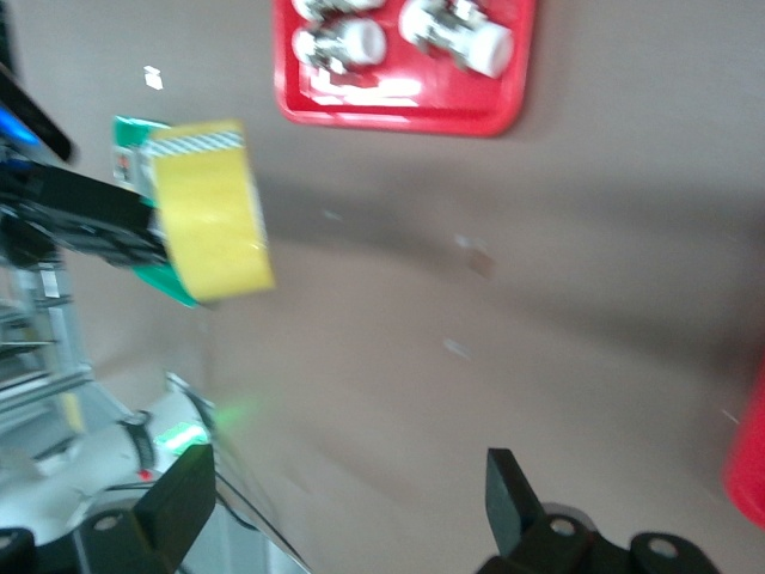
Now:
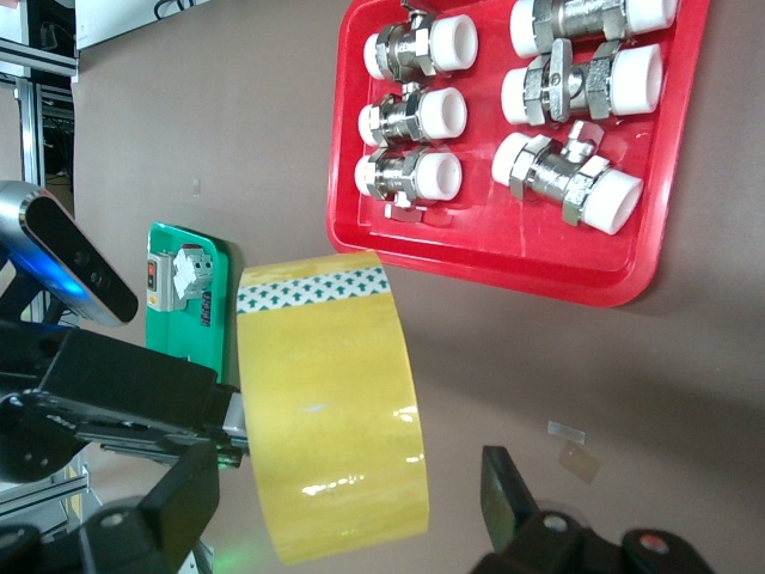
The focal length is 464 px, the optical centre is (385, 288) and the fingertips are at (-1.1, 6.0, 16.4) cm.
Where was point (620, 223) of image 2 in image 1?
[497, 66]
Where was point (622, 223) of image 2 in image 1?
[498, 66]
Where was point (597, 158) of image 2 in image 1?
[477, 13]
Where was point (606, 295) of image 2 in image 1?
[489, 126]
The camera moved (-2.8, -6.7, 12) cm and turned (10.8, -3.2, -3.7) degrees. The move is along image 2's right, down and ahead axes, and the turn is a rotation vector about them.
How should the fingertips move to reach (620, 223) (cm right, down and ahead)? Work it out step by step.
Same point in image 1: (497, 66)
Lens distortion: small
Without the rotation = (497, 66) rotated by (-10.8, 3.2, 3.7) degrees = (527, 171)
Parallax in x = 527 - 620 = -93 px
Pixels from centre = 527 - 385 = 142 px
Depth = (focal length · move right - pixels from centre · move ahead) / parallax = (464 · (-2.8) - 142 · 12) / (-93) = (-1299.2 - 1704) / (-93) = -3003.2 / (-93) = 32.3 cm
Right of the camera ≈ 16.5 cm
Down from the camera ≈ -4.6 cm
From the fingertips = (right, down, depth) - fingertips = (16.5, -4.6, 32.3) - (-1.1, 6.0, 16.4) = (17.6, -10.6, 15.9) cm
Between the fingers? no
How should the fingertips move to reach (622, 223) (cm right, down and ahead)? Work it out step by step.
Same point in image 1: (498, 66)
Lens distortion: small
Without the rotation = (498, 66) rotated by (-10.8, 3.2, 3.7) degrees = (528, 171)
Parallax in x = 528 - 622 = -94 px
Pixels from centre = 528 - 385 = 143 px
Depth = (focal length · move right - pixels from centre · move ahead) / parallax = (464 · (-2.8) - 143 · 12) / (-94) = (-1299.2 - 1716) / (-94) = -3015.2 / (-94) = 32.1 cm
Right of the camera = (x - centre x) · depth / focal length = (622 - 385) · 32.1 / 464 = 16.4 cm
Down from the camera = (y - centre y) · depth / focal length = (223 - 288) · 32.1 / 464 = -4.5 cm
From the fingertips = (right, down, depth) - fingertips = (16.4, -4.5, 32.1) - (-1.1, 6.0, 16.4) = (17.5, -10.5, 15.7) cm
Between the fingers? no
